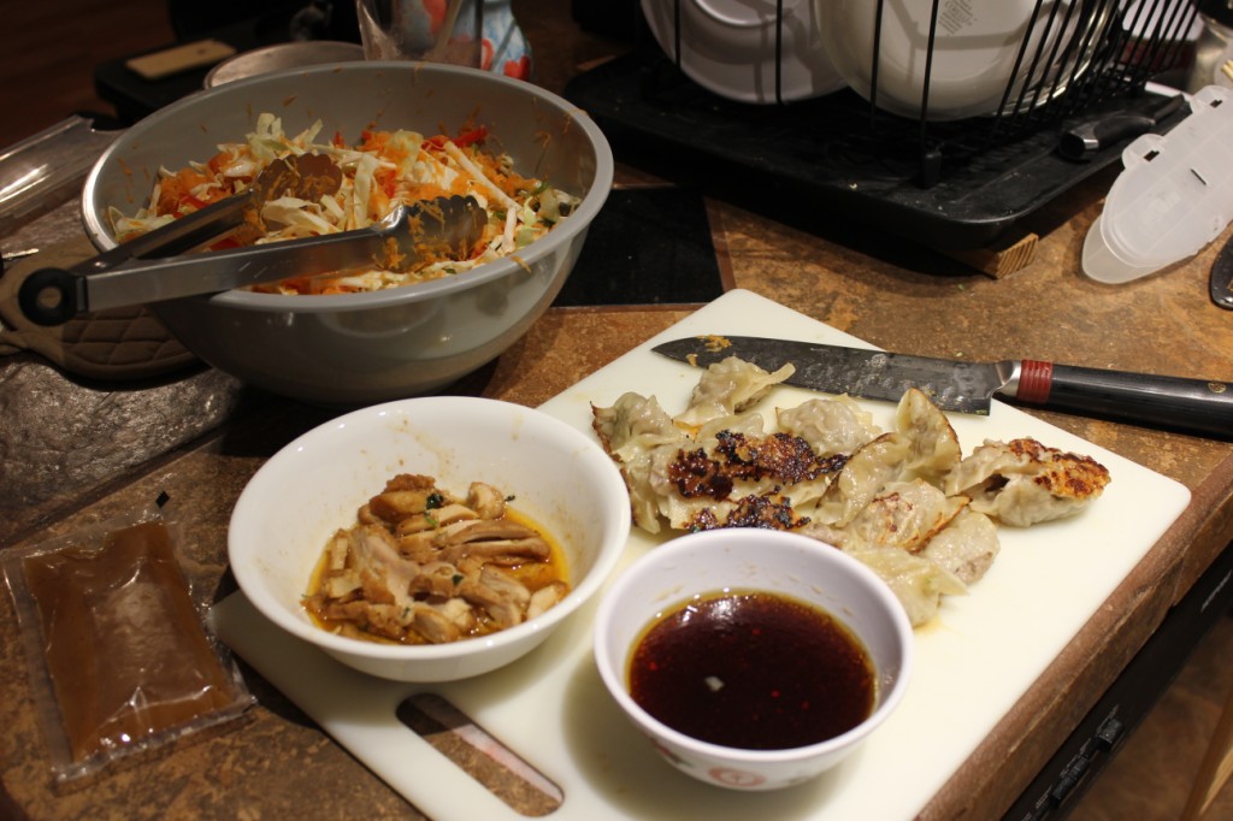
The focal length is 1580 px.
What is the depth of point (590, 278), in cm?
100.1
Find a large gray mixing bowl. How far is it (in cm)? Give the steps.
Pixel: (390, 317)
Endpoints: (94, 243), (601, 206)
Apparent span = √((601 - 94)² + (243 - 206)²) = 508 px
Actual span ≈ 26.6 cm
Depth = focal length · actual span / apparent span = 1580 · 26.6 / 508 = 82.7 cm
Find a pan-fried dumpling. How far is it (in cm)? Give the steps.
Pixel: (1026, 480)
Endpoints: (945, 478), (1108, 483)
Apparent span = √((1108 - 945)² + (483 - 478)²) = 163 px
Actual span ≈ 7.9 cm
Depth = focal length · actual span / apparent span = 1580 · 7.9 / 163 = 76.6 cm
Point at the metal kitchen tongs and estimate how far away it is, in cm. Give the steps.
Pixel: (247, 261)
Endpoints: (17, 295), (483, 213)
Apparent span = √((483 - 17)² + (295 - 213)²) = 473 px
Actual span ≈ 23.0 cm
Depth = focal length · actual span / apparent span = 1580 · 23.0 / 473 = 76.8 cm
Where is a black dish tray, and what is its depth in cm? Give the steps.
Pixel: (831, 157)
Endpoints: (565, 93), (1181, 117)
Apparent span = √((1181 - 565)² + (117 - 93)²) = 616 px
Actual span ≈ 41.1 cm
Depth = focal length · actual span / apparent span = 1580 · 41.1 / 616 = 105.4 cm
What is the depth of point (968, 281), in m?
1.00
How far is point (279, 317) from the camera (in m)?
0.76
